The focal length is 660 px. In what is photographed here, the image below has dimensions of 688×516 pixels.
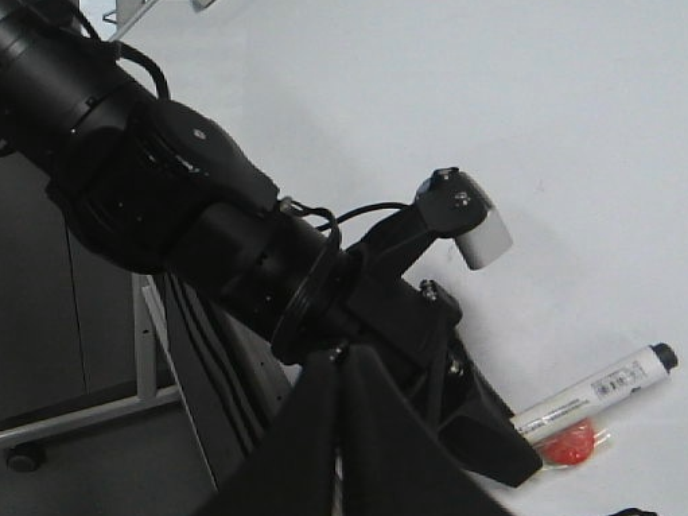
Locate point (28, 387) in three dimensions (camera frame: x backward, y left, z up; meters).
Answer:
(-1.290, 0.603, -0.246)

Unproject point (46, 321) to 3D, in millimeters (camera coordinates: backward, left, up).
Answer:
(-1206, 536, -113)

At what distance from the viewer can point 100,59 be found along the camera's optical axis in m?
0.268

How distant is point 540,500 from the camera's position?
343 millimetres

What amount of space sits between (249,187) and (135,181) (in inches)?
1.83

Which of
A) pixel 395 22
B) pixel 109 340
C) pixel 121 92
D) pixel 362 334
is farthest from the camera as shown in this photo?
pixel 109 340

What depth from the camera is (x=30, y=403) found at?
131.8cm

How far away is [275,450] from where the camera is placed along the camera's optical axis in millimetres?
81

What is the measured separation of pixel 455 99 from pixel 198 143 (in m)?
0.278

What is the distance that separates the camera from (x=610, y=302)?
365 mm

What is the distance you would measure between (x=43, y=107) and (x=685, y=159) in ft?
1.093

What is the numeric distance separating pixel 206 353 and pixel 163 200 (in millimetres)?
521

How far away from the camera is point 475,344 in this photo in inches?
15.72

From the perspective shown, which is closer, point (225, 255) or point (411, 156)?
point (225, 255)

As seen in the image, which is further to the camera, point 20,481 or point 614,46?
point 20,481

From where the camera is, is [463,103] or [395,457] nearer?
[395,457]

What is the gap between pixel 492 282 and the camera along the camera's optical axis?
41.1 centimetres

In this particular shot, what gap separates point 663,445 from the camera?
322 millimetres

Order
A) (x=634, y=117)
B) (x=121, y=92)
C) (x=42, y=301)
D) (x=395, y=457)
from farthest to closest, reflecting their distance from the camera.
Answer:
(x=42, y=301) → (x=634, y=117) → (x=121, y=92) → (x=395, y=457)

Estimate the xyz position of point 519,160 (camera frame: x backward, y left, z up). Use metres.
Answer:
(-0.437, -0.117, 0.065)

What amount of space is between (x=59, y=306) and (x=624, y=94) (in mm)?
1057

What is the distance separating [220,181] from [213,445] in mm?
637

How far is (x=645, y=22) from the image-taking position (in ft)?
1.399
